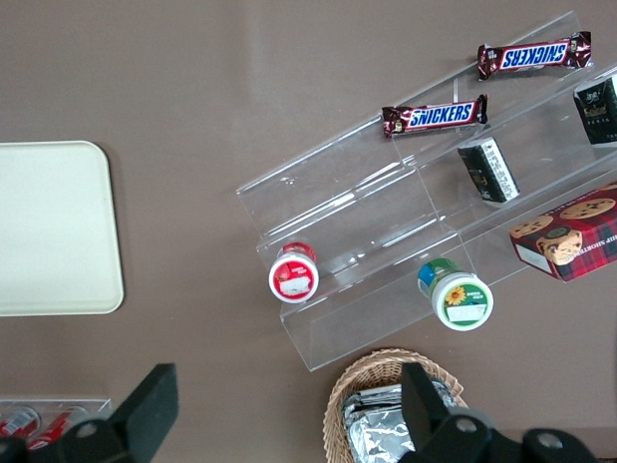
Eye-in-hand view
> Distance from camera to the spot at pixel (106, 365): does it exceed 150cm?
no
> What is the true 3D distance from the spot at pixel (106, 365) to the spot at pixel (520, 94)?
72.9cm
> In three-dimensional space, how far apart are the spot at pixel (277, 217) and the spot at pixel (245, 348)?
21.3cm
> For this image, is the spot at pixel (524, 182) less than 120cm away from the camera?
yes
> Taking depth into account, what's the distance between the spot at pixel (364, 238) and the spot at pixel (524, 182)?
23.9cm
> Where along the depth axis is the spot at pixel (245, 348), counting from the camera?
61.5cm
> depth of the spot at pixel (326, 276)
58.5cm
